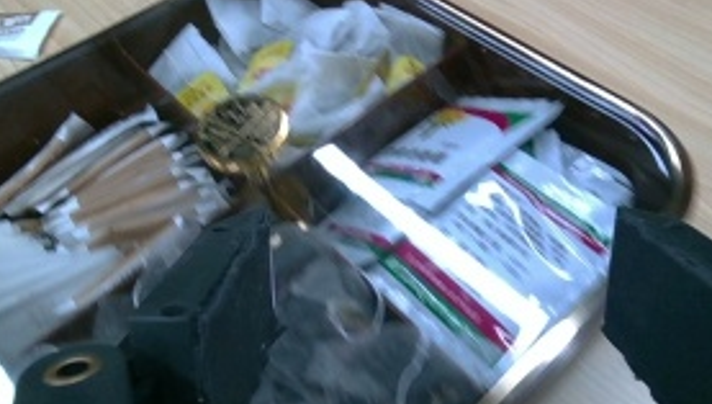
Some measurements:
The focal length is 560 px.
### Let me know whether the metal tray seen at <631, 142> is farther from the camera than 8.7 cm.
yes

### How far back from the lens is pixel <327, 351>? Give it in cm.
approximately 17.8 cm

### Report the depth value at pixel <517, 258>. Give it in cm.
approximately 19.6 cm

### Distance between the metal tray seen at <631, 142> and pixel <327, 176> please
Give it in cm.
approximately 12.4 cm

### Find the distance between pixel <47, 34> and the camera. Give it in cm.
approximately 38.8 cm

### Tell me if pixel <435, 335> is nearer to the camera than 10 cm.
no

